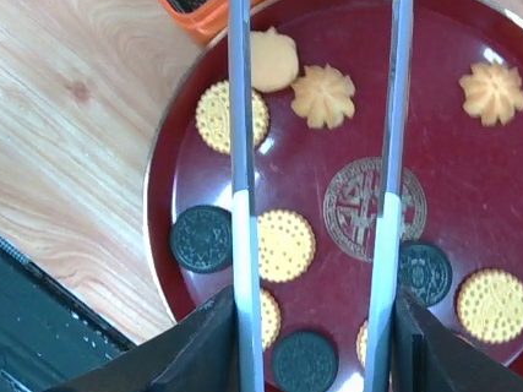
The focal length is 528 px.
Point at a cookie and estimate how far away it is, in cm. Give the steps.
Position in the image: (283, 245)
Edge pixels: (285, 209), (288, 280)
Apparent size = sqrt((288 - 285)**2 + (280 - 209)**2) = 71 px
Real size ~ 4.7 cm
Depth = focal length * real size / apparent size = 528 * 4.7 / 71 = 35.0 cm
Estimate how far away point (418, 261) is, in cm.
34.8
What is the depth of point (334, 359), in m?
0.352
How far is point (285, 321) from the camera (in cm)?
36.2
